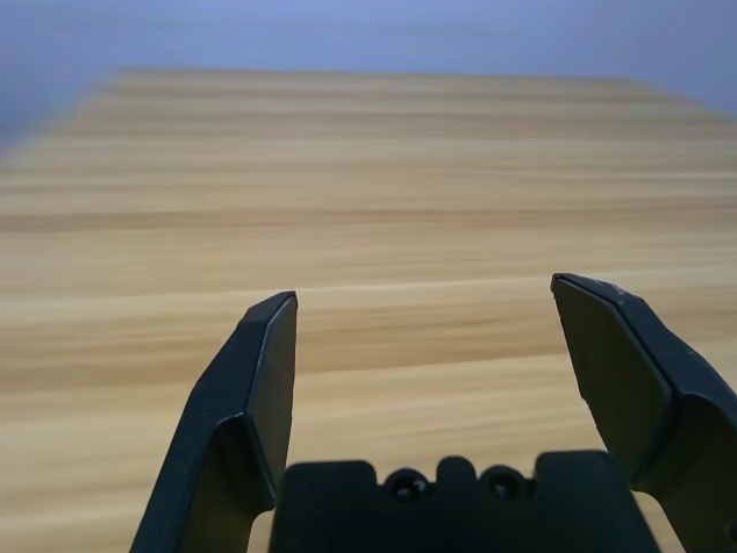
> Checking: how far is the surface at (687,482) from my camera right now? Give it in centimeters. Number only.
7.7
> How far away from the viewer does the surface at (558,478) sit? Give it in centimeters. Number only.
5.9
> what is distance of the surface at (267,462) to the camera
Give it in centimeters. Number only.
8.3
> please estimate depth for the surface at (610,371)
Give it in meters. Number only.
0.095
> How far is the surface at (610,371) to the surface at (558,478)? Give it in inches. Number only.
1.7
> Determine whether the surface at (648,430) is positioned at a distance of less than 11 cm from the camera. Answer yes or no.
Yes.
